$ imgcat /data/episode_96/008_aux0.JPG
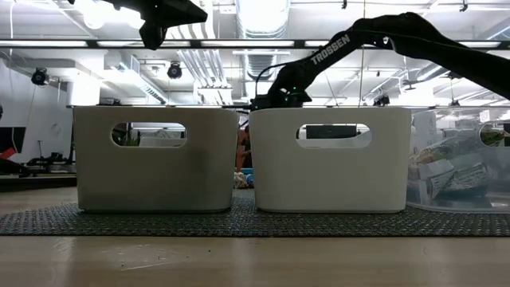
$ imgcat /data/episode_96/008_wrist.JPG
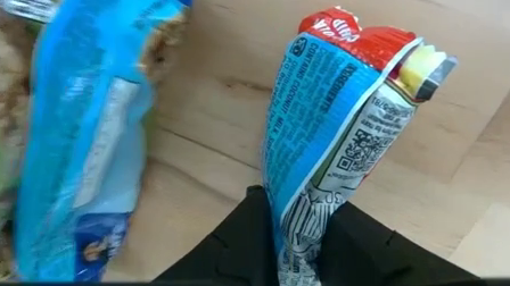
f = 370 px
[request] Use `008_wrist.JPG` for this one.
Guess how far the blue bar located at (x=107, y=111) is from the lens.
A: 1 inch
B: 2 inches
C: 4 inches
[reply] C: 4 inches
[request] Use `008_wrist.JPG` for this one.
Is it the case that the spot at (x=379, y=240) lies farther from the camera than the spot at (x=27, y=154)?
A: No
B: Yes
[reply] A: No
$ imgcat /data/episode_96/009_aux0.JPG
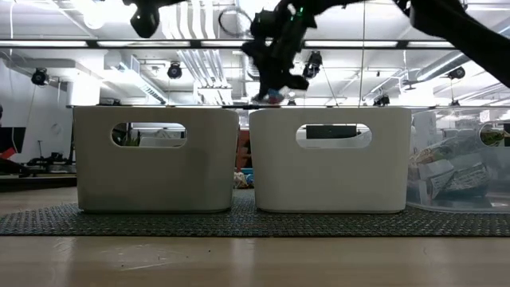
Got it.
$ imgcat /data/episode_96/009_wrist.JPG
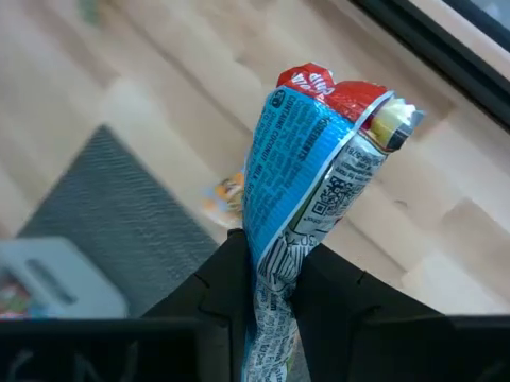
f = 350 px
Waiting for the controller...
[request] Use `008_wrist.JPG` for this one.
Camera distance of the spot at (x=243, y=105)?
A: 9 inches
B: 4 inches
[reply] B: 4 inches
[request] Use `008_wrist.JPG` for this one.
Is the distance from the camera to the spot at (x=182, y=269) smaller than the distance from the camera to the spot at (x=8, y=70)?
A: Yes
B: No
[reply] A: Yes
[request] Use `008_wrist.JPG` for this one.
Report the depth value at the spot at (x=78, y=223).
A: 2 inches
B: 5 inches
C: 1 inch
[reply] B: 5 inches
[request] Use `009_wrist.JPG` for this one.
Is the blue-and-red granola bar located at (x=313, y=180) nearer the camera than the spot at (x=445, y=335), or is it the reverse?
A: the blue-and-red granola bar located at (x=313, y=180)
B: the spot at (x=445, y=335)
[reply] B: the spot at (x=445, y=335)
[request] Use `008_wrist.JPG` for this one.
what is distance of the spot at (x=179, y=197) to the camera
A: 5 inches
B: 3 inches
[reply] A: 5 inches
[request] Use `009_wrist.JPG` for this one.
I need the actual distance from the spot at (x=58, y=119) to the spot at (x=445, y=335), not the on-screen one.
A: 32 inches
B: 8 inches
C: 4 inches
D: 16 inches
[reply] D: 16 inches
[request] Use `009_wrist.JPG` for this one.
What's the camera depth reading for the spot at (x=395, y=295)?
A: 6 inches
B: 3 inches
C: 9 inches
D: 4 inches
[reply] B: 3 inches
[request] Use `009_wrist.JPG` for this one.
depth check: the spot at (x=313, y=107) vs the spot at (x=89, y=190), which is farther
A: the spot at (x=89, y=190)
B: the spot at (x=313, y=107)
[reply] A: the spot at (x=89, y=190)
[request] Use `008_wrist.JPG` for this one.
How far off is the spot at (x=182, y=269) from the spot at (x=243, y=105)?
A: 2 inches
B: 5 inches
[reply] A: 2 inches
